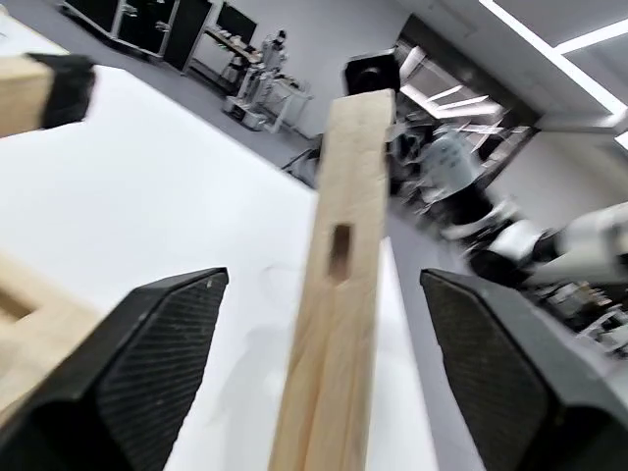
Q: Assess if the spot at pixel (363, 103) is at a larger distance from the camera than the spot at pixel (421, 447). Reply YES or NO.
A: NO
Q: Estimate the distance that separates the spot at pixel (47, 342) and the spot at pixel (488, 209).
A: 38.1 cm
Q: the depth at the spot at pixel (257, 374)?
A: 22.9 cm
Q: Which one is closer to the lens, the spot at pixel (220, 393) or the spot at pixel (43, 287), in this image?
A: the spot at pixel (43, 287)
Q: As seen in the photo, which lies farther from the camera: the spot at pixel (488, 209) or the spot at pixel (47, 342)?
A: the spot at pixel (488, 209)
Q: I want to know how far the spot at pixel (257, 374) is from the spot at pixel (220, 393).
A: 3.3 cm
